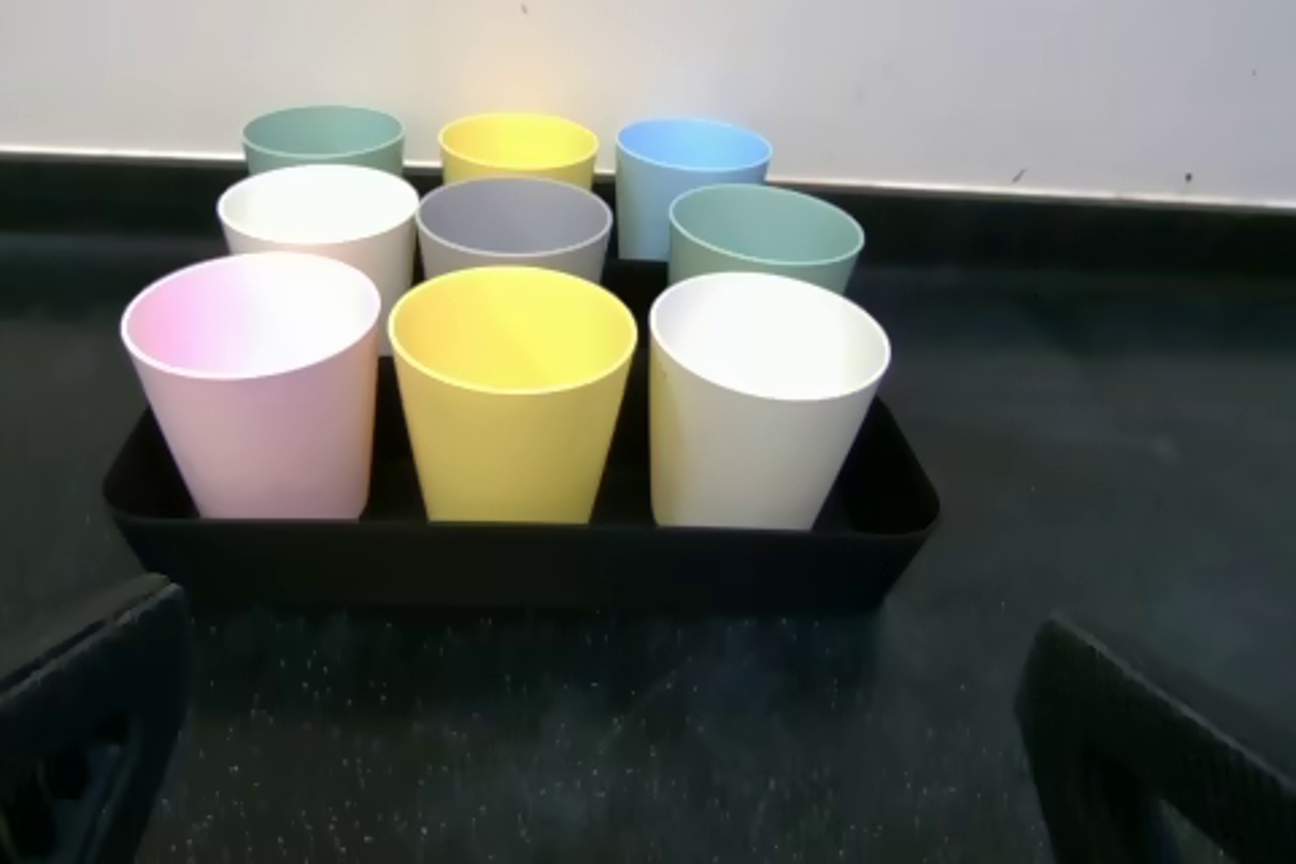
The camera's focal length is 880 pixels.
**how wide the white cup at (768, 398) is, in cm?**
6.3

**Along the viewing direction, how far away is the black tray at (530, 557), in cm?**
26.3

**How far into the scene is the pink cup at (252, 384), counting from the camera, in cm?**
24.1

